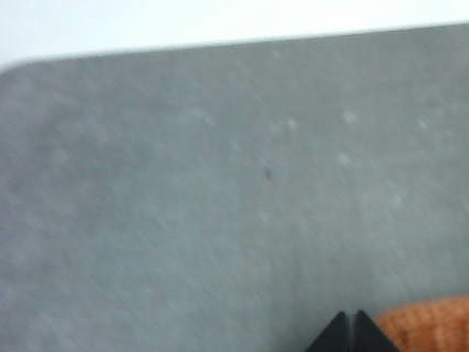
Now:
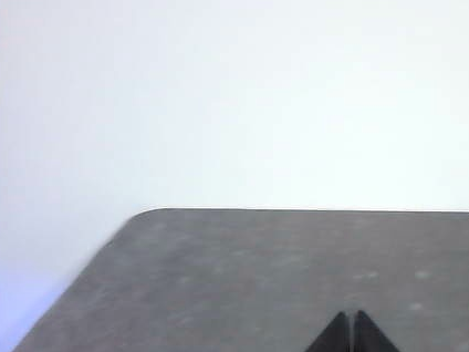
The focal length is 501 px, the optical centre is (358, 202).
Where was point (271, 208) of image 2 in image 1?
[164, 47]
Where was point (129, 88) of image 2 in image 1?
out of view
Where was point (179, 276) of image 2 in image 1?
[54, 151]
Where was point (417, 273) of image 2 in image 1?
[343, 116]
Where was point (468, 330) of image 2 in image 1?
[401, 180]
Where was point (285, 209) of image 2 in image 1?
[182, 47]
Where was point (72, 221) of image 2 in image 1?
out of view
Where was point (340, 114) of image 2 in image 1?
out of view
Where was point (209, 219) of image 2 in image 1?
[87, 70]
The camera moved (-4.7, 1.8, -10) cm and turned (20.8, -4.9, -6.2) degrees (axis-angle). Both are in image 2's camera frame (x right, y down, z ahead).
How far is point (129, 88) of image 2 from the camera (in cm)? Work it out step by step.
Match in image 1: out of view, so can't triangulate
Depth ≈ 75.4 cm
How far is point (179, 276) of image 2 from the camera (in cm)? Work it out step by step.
Match in image 1: (54, 151)
Lens distortion: small
Without the rotation = (54, 151) rotated by (-20.8, 4.9, 6.2) degrees = (103, 304)
Disparity in x = 103 − 179 = -76 px
Pixels from centre = 103 − 358 = -255 px
Depth = (focal length × move right − pixels from centre × move ahead) / disparity = (501 × (-4.7) − (-255) × (-10)) / (-76) = (-2354.7 − 2550) / (-76) = -4904.7 / (-76) = 64.5 cm
